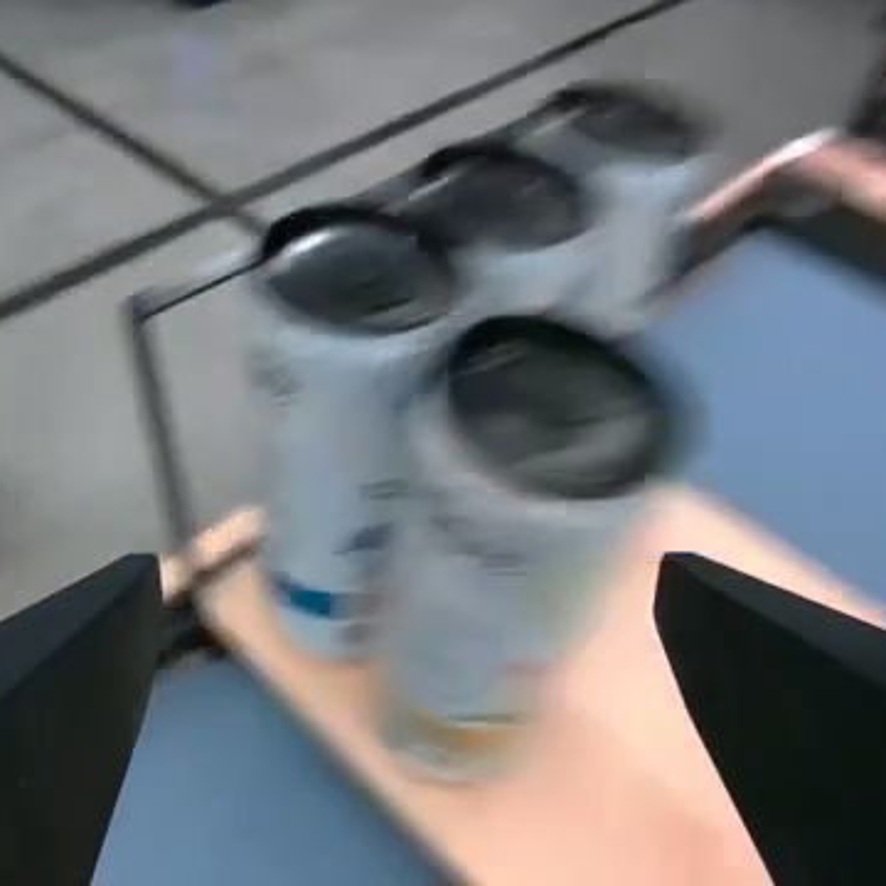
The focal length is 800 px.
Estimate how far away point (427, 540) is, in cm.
18.3
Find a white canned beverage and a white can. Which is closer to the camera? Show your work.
White canned beverage: pixel (355, 279), depth ≈ 19.9 cm
White can: pixel (616, 131), depth ≈ 26.2 cm
Comparison: 19.9 < 26.2
Closer to the camera: white canned beverage
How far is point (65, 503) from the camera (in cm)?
131.0
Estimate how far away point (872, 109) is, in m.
2.270
